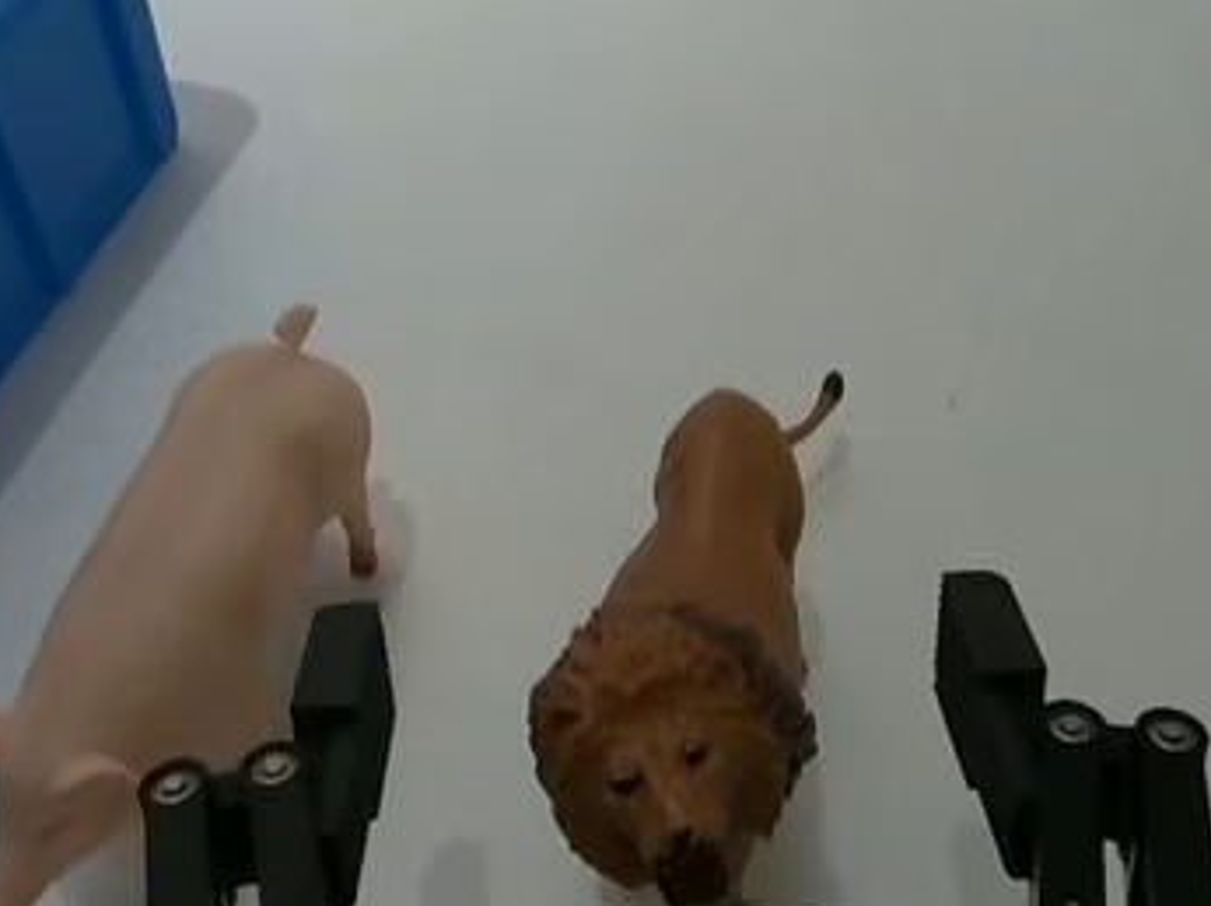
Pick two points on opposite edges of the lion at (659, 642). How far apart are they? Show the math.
Actual span ≈ 2.7 cm
Edge pixels: (572, 636), (799, 652)
Span in the image = √((799 − 572)² + (652 − 636)²) = 228 px
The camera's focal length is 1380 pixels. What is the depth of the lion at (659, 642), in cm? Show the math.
Depth = focal length × actual span ÷ span in the image = 1380 × 2.7 ÷ 228 = 16.3 cm
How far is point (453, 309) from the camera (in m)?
0.29
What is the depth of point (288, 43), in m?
0.36
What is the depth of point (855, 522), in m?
0.25
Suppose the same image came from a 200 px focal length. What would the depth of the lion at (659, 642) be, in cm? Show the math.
Depth = focal length × actual span ÷ span in the image = 200 × 2.7 ÷ 228 = 2.4 cm
